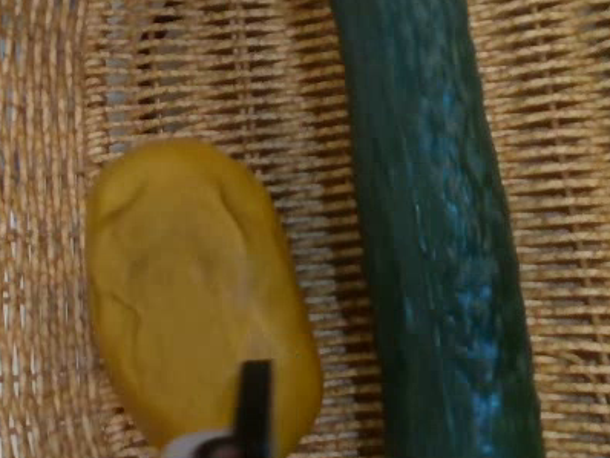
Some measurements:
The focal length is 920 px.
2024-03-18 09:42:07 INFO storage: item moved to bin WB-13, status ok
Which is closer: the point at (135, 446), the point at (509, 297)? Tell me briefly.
Should be the point at (509, 297).
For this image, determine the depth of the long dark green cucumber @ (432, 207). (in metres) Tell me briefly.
It's roughly 0.215 meters from the lens.
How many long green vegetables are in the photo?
One
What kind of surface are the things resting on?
Woven wicker
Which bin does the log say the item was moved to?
The item was moved to bin WB-13.
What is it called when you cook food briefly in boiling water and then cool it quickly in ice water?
Blanching
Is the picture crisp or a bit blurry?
The picture is a bit blurry, with soft detail.
